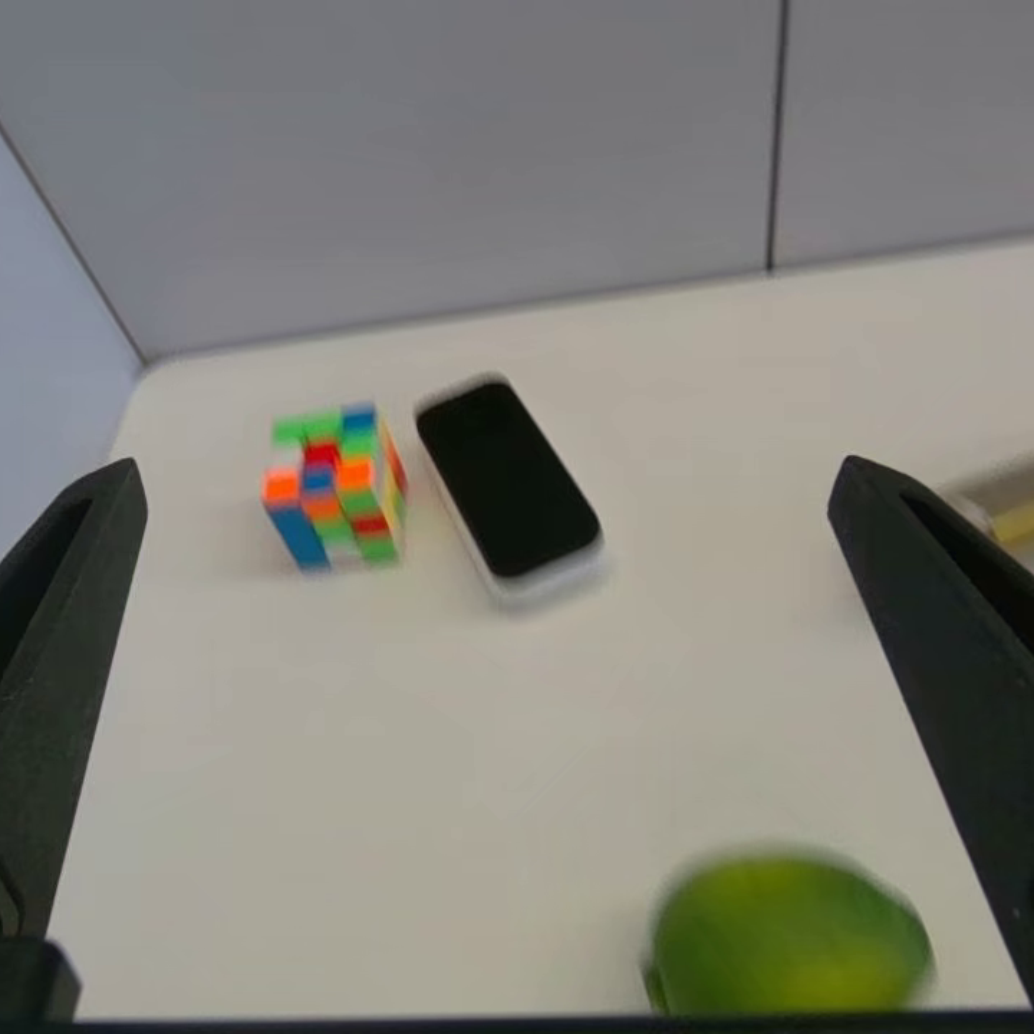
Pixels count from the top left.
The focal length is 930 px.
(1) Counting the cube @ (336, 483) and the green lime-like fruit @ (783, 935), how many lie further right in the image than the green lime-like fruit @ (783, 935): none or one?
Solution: none
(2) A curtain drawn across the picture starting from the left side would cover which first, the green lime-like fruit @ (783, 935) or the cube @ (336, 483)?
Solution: the cube
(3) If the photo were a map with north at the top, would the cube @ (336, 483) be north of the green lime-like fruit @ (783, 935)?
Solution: yes
